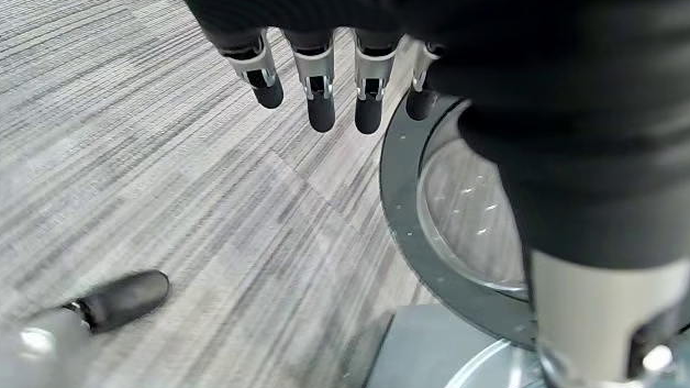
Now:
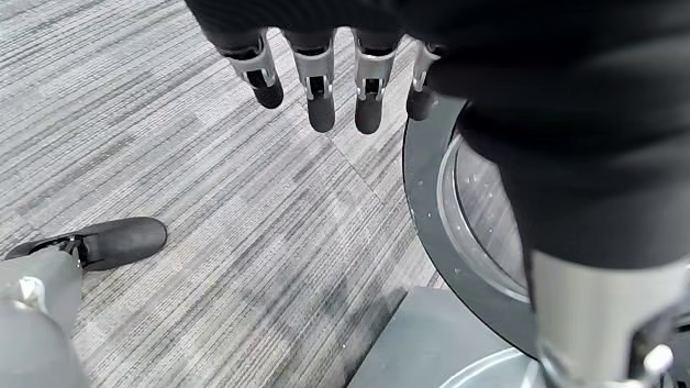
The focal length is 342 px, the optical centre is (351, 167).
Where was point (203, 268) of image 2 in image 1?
[203, 319]
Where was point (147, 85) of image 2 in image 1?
[132, 148]
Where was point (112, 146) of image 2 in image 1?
[104, 210]
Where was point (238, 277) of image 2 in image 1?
[238, 323]
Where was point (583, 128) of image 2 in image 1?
on the gripper
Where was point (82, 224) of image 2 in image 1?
[81, 291]
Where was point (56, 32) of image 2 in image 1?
[40, 107]
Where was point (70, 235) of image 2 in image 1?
[72, 301]
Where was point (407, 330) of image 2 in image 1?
[402, 347]
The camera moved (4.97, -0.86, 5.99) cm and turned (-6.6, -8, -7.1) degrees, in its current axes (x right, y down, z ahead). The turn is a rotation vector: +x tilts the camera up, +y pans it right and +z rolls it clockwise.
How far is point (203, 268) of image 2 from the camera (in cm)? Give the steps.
In image 1: (203, 319)
Lens distortion: small
Corrected for the turn = (203, 319) rotated by (6.6, 8, 7.1) degrees = (248, 253)
Parallax in x = 248 - 203 = 45 px
Pixels from centre = 248 - 351 = -103 px
Depth = (focal length · move right - pixels from centre · move ahead) / parallax = (342 · 4.97 - (-103) · 5.99) / 45 = (1699.74 - (-616.97)) / 45 = 2316.71 / 45 = 51.5 cm
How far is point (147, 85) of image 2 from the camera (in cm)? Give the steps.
In image 1: (132, 148)
Lens distortion: small
Corrected for the turn = (132, 148) rotated by (6.6, 8, 7.1) degrees = (197, 88)
Parallax in x = 197 - 147 = 50 px
Pixels from centre = 197 - 351 = -154 px
Depth = (focal length · move right - pixels from centre · move ahead) / parallax = (342 · 4.97 - (-154) · 5.99) / 50 = (1699.74 - (-922.46)) / 50 = 2622.2 / 50 = 52.4 cm
